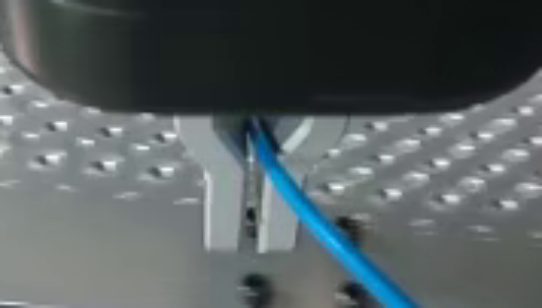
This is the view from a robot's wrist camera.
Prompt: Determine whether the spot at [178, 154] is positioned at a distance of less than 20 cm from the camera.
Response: no

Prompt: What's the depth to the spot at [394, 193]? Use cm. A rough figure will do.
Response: 33 cm

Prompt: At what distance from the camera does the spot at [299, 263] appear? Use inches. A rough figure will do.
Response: 12 in

